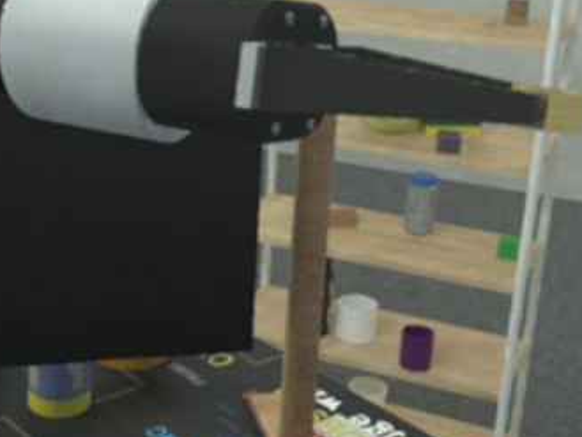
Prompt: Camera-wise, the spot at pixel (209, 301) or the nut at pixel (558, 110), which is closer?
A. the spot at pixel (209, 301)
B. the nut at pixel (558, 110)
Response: B.

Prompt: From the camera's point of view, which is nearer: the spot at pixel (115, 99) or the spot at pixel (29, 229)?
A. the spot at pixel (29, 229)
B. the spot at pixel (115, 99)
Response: B.

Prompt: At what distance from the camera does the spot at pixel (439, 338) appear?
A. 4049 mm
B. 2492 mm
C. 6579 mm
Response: B.

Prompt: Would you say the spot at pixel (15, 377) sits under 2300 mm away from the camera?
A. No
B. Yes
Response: B.

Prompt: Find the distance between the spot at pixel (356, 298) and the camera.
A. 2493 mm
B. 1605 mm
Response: A.

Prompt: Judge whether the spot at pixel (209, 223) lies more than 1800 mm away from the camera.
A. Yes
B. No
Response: B.

